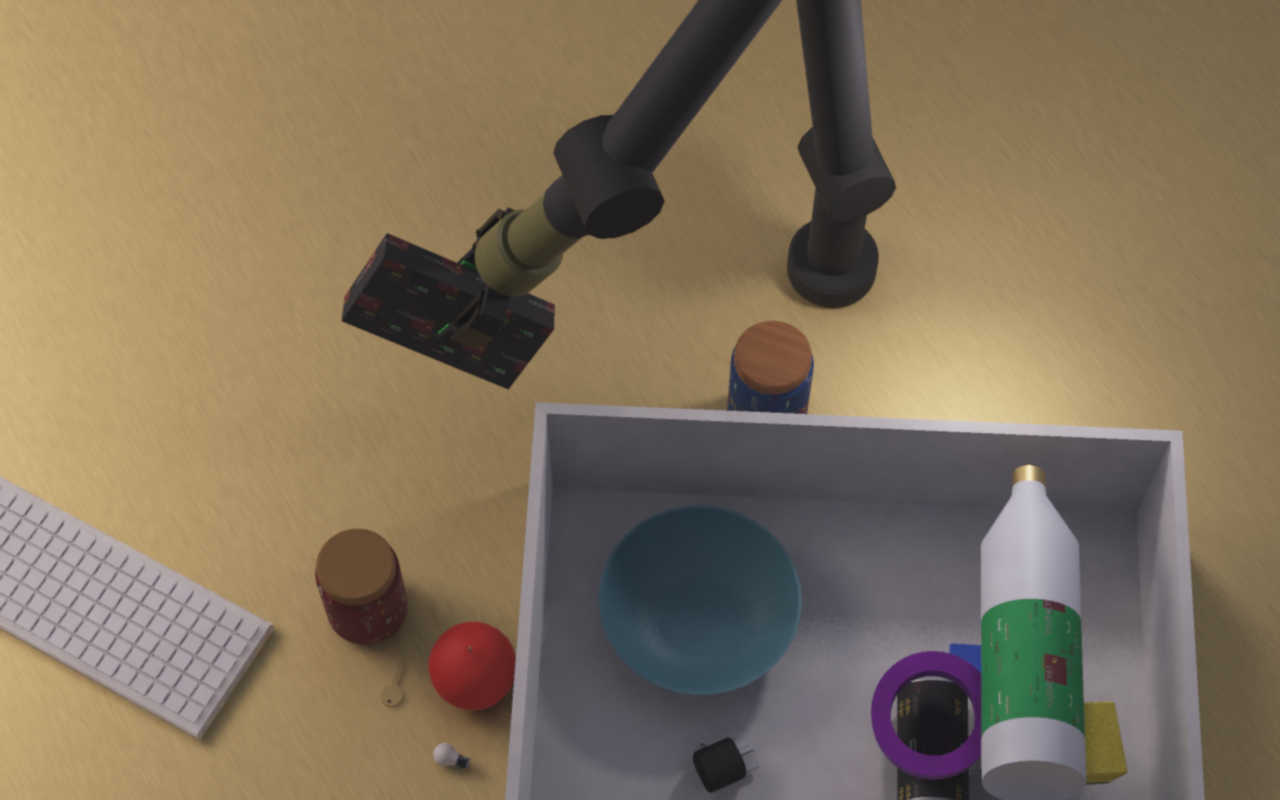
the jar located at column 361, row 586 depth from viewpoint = 7.1 feet
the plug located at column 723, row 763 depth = 7.1 feet
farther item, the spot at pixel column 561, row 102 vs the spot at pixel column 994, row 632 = The spot at pixel column 561, row 102
